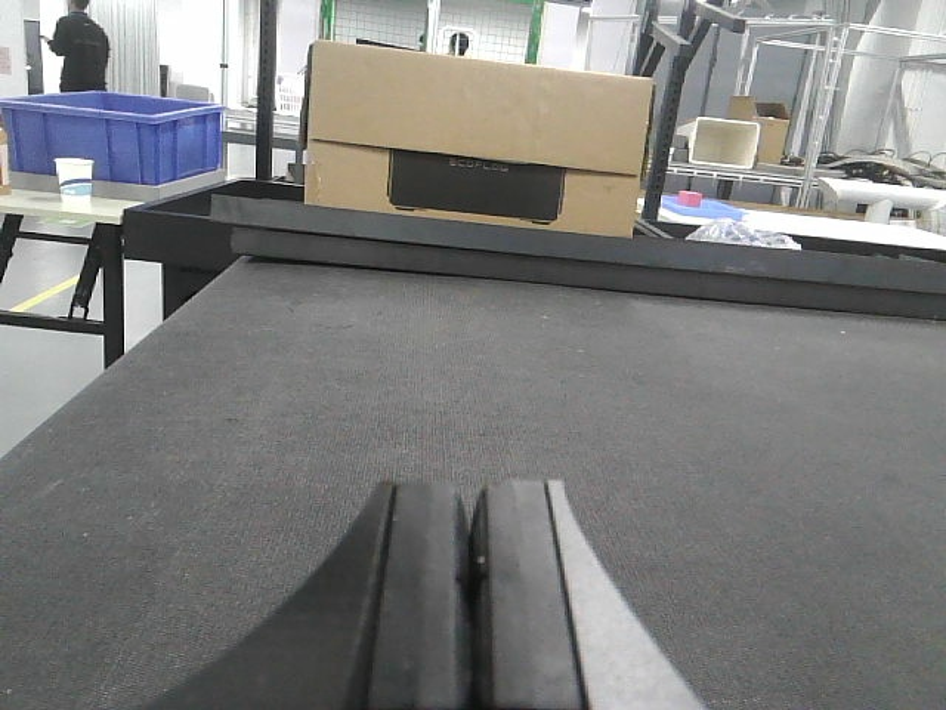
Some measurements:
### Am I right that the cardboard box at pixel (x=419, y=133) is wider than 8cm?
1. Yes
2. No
1

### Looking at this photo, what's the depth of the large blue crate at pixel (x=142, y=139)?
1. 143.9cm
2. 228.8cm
1

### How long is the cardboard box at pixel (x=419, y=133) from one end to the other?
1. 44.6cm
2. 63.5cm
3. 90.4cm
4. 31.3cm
1

